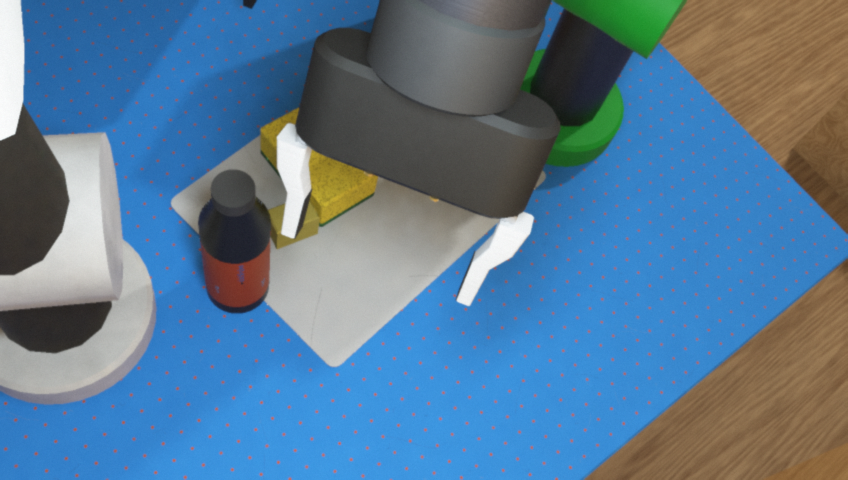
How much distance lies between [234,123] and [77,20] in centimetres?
18.4

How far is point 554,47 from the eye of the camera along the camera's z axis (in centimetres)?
78.9

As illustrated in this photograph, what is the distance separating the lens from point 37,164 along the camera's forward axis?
0.46m

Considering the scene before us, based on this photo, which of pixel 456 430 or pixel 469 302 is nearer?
pixel 469 302

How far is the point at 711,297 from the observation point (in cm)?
83.3

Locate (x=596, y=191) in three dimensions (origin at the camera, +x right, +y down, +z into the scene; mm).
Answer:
(165, -46, 865)

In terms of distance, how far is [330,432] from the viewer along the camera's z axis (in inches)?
28.37

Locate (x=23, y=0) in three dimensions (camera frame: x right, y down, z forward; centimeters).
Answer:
(-37.9, -22.6, 85.6)

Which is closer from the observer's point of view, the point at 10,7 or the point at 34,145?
the point at 10,7

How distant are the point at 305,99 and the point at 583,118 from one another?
460mm

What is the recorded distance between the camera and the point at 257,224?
645 millimetres

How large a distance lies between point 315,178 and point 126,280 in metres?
0.18

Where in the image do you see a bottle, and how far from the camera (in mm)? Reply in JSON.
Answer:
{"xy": [235, 243], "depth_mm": 643}

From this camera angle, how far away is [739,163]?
0.91 m

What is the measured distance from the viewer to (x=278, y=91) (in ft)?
2.81

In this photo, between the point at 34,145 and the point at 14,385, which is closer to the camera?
the point at 34,145

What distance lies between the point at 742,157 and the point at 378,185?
1.226ft

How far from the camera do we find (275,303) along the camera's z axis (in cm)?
76.0
